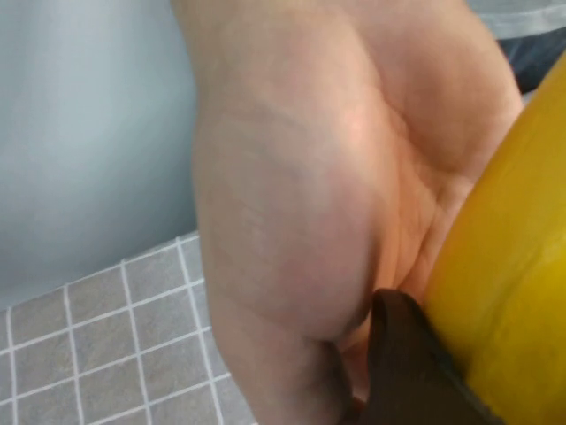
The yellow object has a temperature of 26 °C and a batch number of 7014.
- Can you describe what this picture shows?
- A close-up of a person's curled hand beside a smooth yellow object and a dark part, with a grey gridded surface and a plain pale grey area behind.
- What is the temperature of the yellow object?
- The yellow object's temperature is 26 °C.
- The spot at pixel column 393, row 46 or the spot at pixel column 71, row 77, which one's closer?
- the spot at pixel column 393, row 46
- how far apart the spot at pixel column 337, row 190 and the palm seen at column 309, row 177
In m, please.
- ~0.006m
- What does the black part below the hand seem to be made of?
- plastic or rubber
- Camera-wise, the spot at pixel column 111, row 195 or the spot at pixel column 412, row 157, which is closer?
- the spot at pixel column 412, row 157
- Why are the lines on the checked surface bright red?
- The lines on the checked surface are not red; they are whitish.
